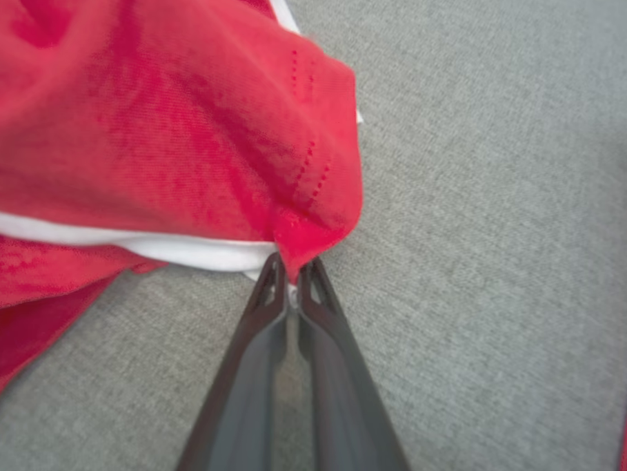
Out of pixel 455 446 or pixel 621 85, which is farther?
pixel 621 85

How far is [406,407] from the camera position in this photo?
9.3cm

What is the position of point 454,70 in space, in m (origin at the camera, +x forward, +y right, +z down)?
(0.143, 0.057, -0.067)

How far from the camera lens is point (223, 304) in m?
0.092

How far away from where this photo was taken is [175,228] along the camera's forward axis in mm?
83

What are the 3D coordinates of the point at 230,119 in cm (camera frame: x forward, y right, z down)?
(7.4, -1.8, -2.6)

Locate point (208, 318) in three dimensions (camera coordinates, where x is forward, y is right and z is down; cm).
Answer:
(9.0, -2.8, 2.3)

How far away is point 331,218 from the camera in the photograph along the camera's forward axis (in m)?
0.089

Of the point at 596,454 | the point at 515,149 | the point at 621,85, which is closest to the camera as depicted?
the point at 596,454

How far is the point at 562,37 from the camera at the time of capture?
173 mm

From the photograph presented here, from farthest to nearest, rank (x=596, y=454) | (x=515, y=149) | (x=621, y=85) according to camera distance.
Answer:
(x=621, y=85), (x=515, y=149), (x=596, y=454)

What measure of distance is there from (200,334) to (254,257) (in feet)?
0.082

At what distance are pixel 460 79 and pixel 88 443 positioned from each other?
0.173m

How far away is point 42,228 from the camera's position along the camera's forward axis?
0.074 meters

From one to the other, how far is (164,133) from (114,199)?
19 millimetres

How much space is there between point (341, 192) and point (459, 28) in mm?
120

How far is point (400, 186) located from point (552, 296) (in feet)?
0.190

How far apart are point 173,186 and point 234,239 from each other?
0.022 metres

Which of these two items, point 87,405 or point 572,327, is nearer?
point 87,405

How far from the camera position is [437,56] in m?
0.144

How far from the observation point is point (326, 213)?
0.288ft

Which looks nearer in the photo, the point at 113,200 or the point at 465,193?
the point at 113,200

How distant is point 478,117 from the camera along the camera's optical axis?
135 millimetres
